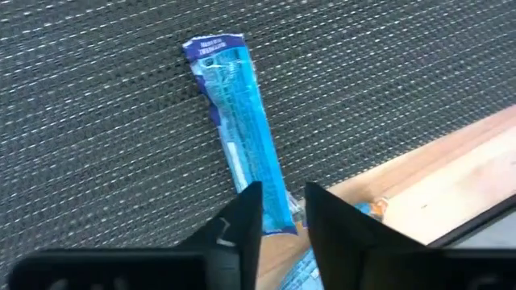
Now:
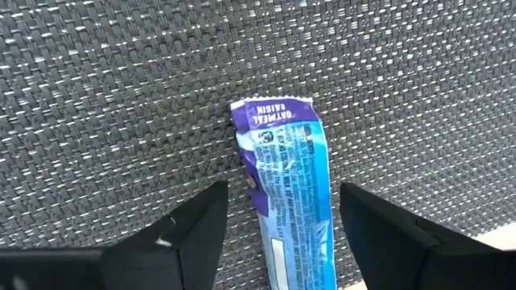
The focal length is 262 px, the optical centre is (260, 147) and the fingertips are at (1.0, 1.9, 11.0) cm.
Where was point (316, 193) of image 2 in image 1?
[248, 97]
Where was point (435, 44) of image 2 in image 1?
out of view
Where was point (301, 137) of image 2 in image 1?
[233, 58]
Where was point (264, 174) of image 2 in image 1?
[210, 89]
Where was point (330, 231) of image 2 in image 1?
[266, 127]
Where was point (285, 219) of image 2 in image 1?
[232, 122]
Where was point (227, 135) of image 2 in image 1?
[187, 70]
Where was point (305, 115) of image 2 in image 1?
[235, 43]
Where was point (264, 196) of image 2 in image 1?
[216, 109]
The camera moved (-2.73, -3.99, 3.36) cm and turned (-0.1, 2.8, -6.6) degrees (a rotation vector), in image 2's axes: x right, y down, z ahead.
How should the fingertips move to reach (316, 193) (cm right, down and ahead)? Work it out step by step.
In image 1: (248, 97)
Lens distortion: small
Corrected for the turn = (248, 97) rotated by (0.1, -2.8, 6.6) degrees = (241, 95)
Disparity in y = 95 − 193 = -98 px
Pixels from centre = 95 − 147 = -52 px
Depth = (focal length × move down − pixels from centre × move ahead) / disparity = (262 × (-3.99) − (-52) × 3.36) / (-98) = (-1045.38 − (-174.72)) / (-98) = -870.66 / (-98) = 8.9 cm
Right of the camera = (x − centre x) × depth / focal length = (316 − 260) × 8.9 / 262 = 1.9 cm
Down from the camera = (y − centre y) × depth / focal length = (193 − 147) × 8.9 / 262 = 1.6 cm
Offset = (right, down, depth) − fingertips = (1.9, 1.6, 8.9) − (1.0, 1.9, 11.0) = (0.9, -0.3, -2.1) cm
Is that point where the fingertips would close? yes
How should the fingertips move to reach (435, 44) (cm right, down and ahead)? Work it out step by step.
In image 1: out of view, so can't triangulate
Depth by eye ≈ 10.9 cm
Right of the camera = (x − centre x) × depth / focal length = (435 − 260) × 10.9 / 262 = 7.3 cm
Down from the camera = (y − centre y) × depth / focal length = (44 − 147) × 10.9 / 262 = -4.3 cm
Offset = (right, down, depth) − fingertips = (7.3, -4.3, 10.9) − (1.0, 1.9, 11.0) = (6.3, -6.2, -0.1) cm
Is that point where the fingertips would close? no
